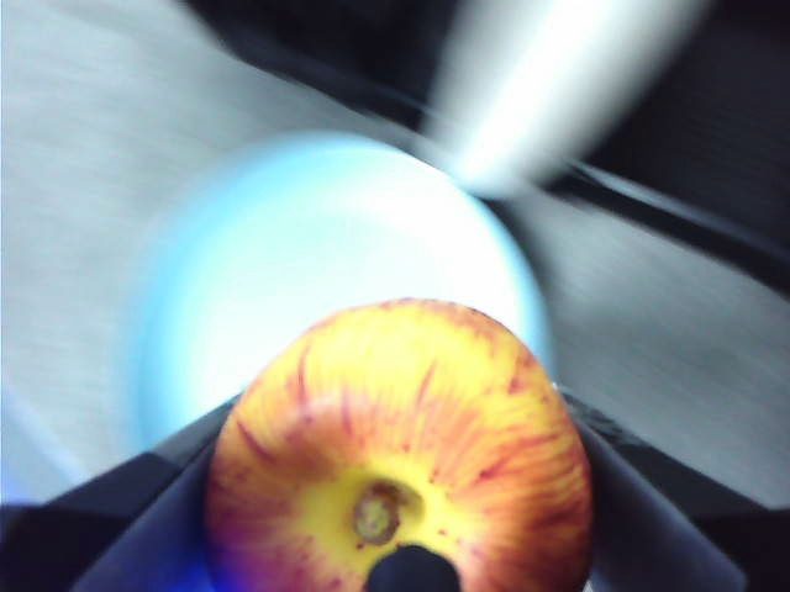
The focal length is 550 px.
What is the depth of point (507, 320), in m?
0.228
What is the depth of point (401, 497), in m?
0.089
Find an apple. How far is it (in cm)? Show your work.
Position in the image: (407, 424)
Edges: (216, 445), (582, 445)
Span in the image = 582 − 216 = 366 px
Real span ≈ 6.2 cm
Distance = focal length × real span / span in the image = 550 × 6.2 / 366 = 9.3 cm
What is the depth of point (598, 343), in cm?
23.1
